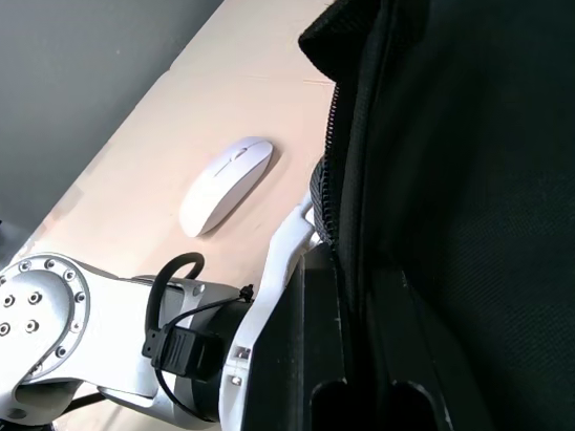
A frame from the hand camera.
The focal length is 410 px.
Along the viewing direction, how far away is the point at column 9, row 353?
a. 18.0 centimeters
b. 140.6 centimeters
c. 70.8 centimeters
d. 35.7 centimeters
a
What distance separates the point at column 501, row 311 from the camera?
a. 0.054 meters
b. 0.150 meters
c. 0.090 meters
c
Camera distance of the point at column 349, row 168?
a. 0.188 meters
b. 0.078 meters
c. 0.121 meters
b
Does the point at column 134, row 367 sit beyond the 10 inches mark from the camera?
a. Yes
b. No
b
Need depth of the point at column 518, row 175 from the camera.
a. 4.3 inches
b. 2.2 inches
a
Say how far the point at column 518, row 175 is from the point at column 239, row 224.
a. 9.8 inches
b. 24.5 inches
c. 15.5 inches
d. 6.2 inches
a
